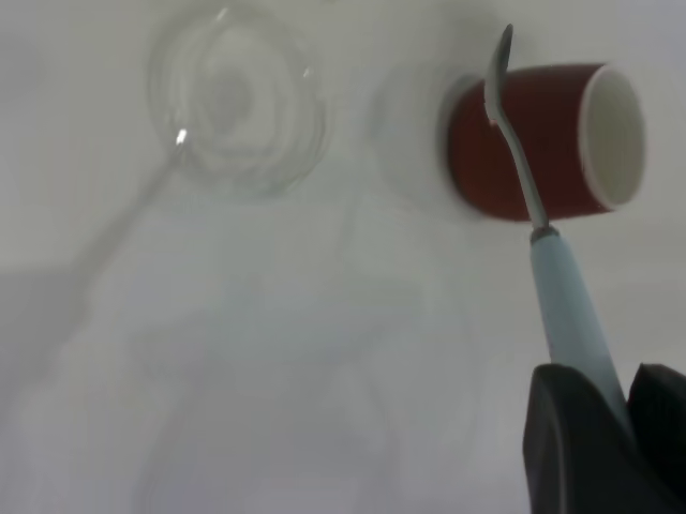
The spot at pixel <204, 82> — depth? The z-distance from the camera to the spot at pixel <204, 82> is 29.4 cm.
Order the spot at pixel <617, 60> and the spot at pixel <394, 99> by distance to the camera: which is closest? The nearer to the camera, of the spot at pixel <617, 60> and the spot at pixel <394, 99>, is the spot at pixel <394, 99>.
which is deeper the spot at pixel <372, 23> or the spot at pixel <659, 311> Of the pair the spot at pixel <372, 23> and the spot at pixel <659, 311>, the one farther out is the spot at pixel <659, 311>.
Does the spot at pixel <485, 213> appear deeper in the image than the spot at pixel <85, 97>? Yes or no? Yes
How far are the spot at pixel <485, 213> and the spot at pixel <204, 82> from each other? distance from the spot at pixel <485, 213> to the spot at pixel <204, 82> is roughly 21.0 cm
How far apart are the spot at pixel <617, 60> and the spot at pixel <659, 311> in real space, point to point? From the spot at pixel <617, 60> to the spot at pixel <659, 311> it is 23.4 cm.
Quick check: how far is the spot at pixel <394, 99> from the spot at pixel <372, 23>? The Euclidean distance from the spot at pixel <394, 99> to the spot at pixel <372, 23> measures 4.2 cm.
